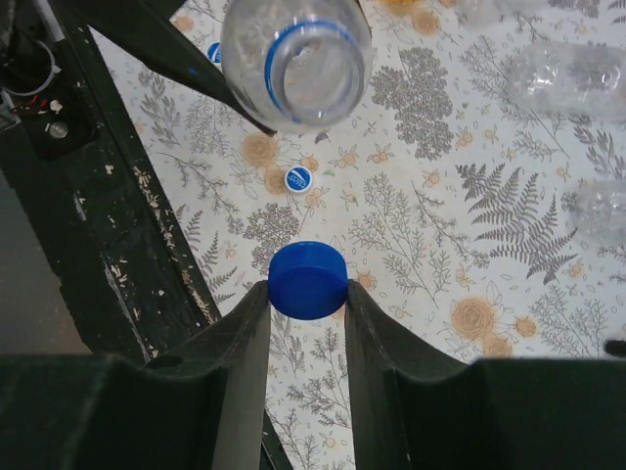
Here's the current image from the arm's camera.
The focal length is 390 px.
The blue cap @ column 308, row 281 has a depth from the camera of 5.3 in.
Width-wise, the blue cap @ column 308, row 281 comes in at 1.1 in.
